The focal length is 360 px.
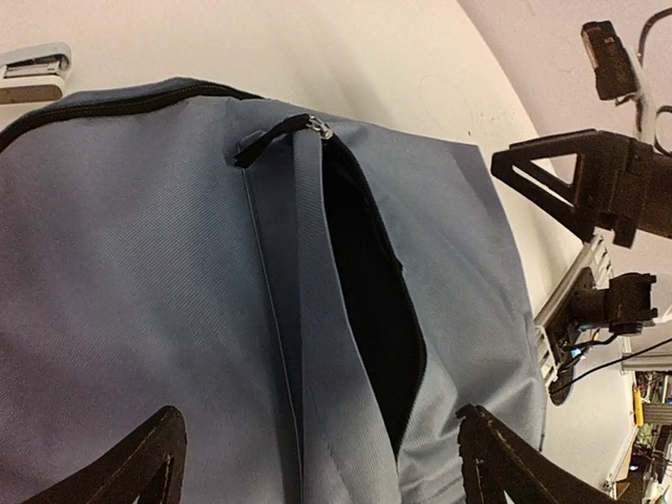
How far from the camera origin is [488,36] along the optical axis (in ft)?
1.821

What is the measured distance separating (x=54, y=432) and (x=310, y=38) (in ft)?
1.430

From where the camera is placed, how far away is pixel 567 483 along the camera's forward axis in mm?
51

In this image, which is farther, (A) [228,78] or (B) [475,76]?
(B) [475,76]

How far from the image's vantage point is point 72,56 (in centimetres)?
24.7

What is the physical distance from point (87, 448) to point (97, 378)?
0.152ft

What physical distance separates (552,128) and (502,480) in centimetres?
66.6

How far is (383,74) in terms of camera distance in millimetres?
404

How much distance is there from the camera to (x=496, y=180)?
460mm

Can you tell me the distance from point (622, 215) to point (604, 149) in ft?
0.134

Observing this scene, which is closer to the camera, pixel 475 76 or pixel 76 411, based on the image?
pixel 76 411

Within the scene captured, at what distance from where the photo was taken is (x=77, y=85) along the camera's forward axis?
9.72 inches

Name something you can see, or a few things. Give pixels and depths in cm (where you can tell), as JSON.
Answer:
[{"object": "bag", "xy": [148, 295]}, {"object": "small white stapler", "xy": [37, 68], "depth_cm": 21.2}]

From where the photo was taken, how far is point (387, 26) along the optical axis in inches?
16.98

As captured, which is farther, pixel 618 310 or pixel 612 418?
pixel 612 418

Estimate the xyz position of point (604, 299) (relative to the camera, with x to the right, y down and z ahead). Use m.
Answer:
(0.418, 0.082, 0.423)

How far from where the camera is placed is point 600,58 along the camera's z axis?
0.522 ft

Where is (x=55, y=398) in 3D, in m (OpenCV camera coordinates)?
(-0.157, 0.088, 0.152)
